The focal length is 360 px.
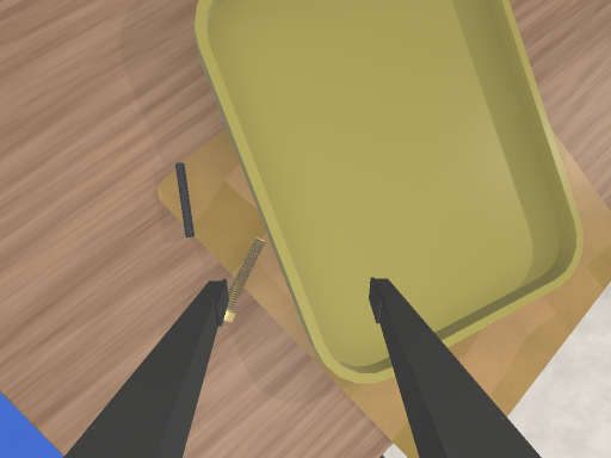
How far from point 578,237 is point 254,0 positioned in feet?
1.086

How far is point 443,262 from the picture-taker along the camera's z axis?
297 mm

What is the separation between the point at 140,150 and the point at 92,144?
0.097 ft

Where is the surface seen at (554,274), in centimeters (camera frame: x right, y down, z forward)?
(21.7, 4.0, 31.3)

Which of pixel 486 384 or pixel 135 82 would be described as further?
pixel 486 384

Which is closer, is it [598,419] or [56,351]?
[56,351]

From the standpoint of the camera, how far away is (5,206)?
225 mm

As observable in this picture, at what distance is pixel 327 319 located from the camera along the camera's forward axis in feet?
0.888

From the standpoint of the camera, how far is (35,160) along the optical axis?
0.230 m

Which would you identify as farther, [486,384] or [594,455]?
[594,455]

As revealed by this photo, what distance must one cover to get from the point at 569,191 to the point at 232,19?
312 millimetres

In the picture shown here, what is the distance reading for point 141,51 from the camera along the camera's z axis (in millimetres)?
248

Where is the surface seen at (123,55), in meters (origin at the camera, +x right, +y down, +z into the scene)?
(-0.124, -0.119, 0.245)

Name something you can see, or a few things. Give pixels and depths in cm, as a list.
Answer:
- tray (393, 161): 28.8 cm
- bolt (242, 278): 24.9 cm

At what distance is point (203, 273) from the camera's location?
0.254 m

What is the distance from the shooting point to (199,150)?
0.254 meters

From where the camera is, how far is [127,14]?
0.246 meters

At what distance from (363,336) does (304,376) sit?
5.3cm
